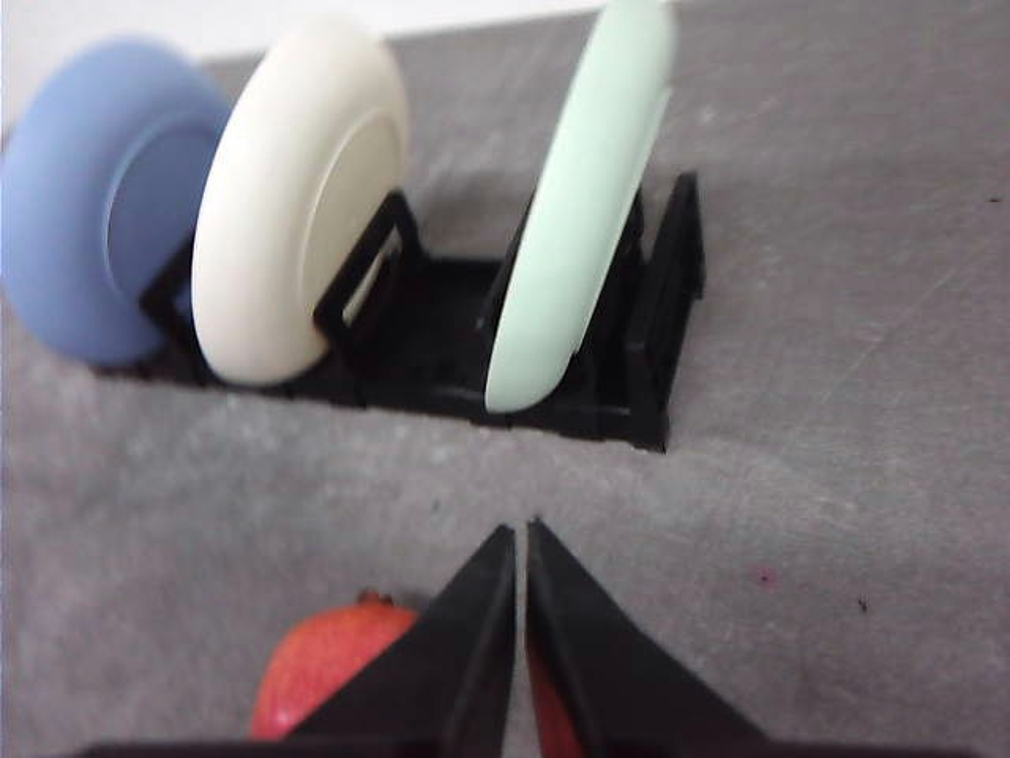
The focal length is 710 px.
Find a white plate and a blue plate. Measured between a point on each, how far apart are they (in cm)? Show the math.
White plate: pixel (310, 158), depth ~ 31.3 cm
Blue plate: pixel (111, 150), depth ~ 36.0 cm
Offset across the image ~ 11.4 cm
Depth offset = 36.0 - 31.3 = 4.7 cm
Total distance = sqrt(offset across the image**2 + depth offset**2) = sqrt(11.4**2 + 4.7**2) = 12.3 cm
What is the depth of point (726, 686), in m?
0.28
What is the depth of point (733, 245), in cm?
42.7
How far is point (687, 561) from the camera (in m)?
0.31
